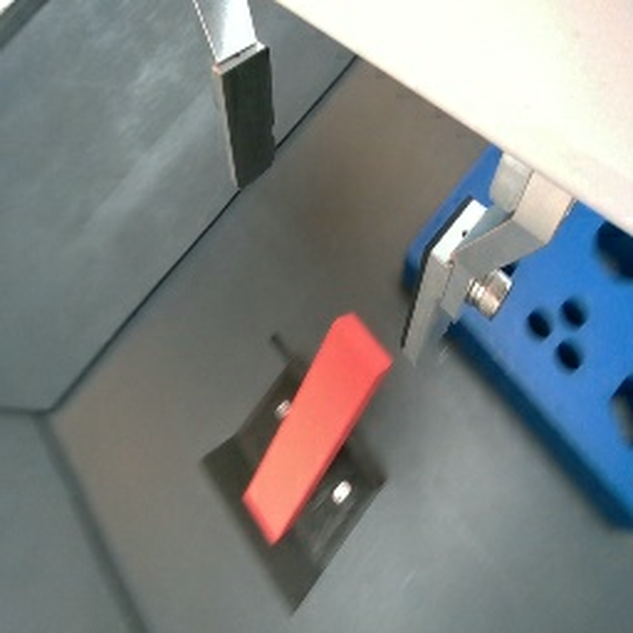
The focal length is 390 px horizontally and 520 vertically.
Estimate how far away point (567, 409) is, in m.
0.282
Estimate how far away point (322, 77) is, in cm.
43.8
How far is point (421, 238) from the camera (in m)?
0.333
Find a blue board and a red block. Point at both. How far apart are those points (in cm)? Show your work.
Blue board: at (562, 344), depth: about 29.9 cm
Red block: at (349, 364), depth: about 25.7 cm
Difference in the image plane: about 17.1 cm
Depth difference = 29.9 - 25.7 = 4.2 cm
Straight-line distance = sqrt(difference in the image plane^2 + depth difference^2) = sqrt(17.1^2 + 4.2^2) = 17.6 cm
